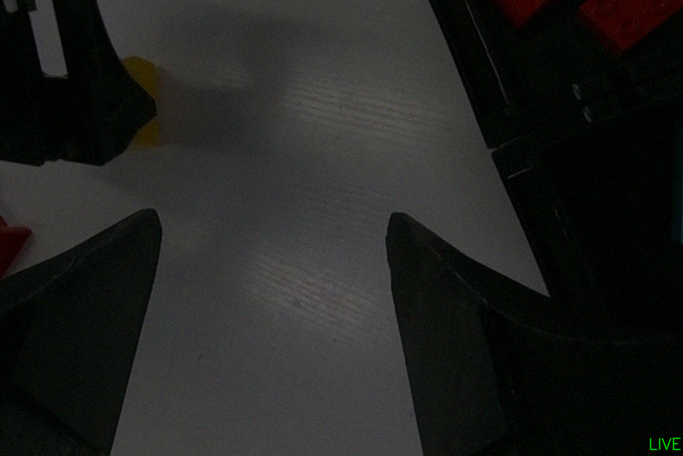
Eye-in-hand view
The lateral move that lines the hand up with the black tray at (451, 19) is 9.1 cm to the right.
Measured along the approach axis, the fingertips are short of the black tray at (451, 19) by 15.3 cm.
